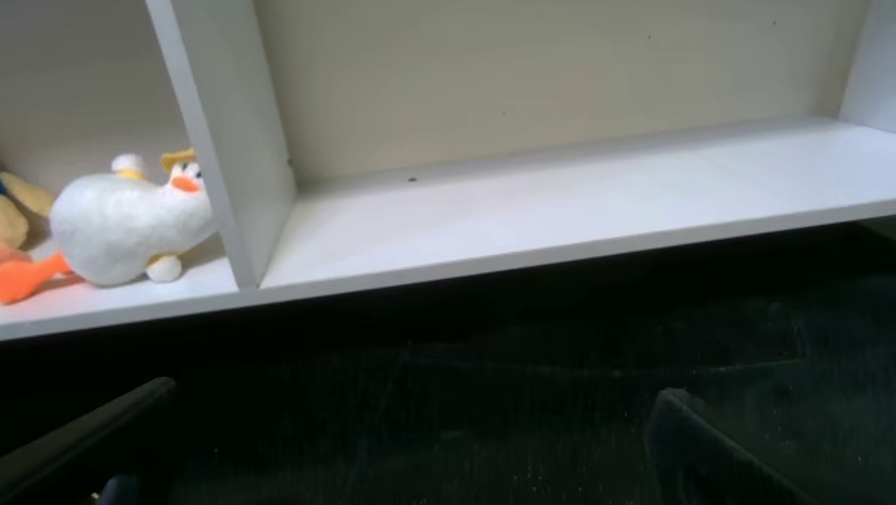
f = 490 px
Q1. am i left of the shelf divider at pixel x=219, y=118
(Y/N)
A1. N

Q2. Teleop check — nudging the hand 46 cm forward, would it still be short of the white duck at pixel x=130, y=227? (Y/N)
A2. N

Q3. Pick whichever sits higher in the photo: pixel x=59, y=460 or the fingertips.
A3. The fingertips

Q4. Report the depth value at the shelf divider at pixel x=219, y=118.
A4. Around 29.1 cm

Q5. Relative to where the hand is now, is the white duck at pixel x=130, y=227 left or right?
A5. Left

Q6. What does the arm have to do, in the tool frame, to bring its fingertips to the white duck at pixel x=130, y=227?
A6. Left: 19.0 cm, down: 6.7 cm, forward: 20.4 cm

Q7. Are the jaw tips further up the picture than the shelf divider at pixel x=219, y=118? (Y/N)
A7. N

